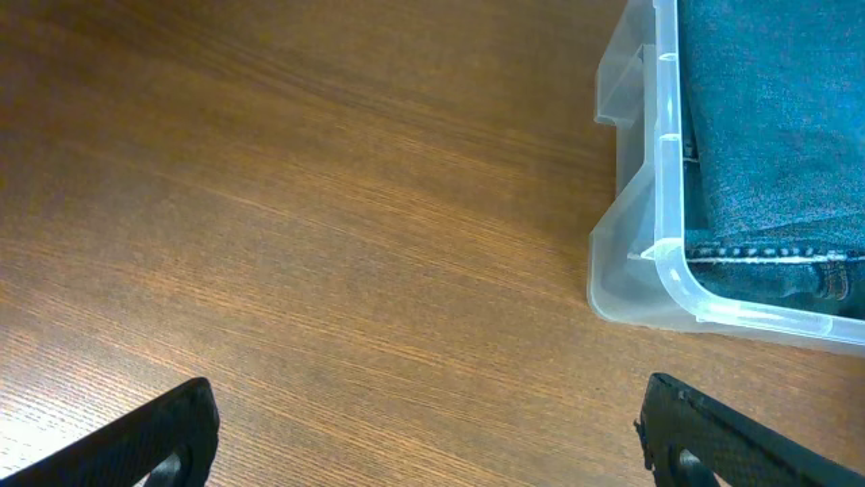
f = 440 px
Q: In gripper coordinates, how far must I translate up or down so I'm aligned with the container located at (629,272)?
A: In the end effector's frame, the vertical correction needed to align with the container located at (629,272) is 0.068 metres down.
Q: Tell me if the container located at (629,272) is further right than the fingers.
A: Yes.
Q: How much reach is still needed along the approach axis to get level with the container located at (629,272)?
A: Along where the gripper points, the separation between its tips and the container located at (629,272) is 0.175 metres.
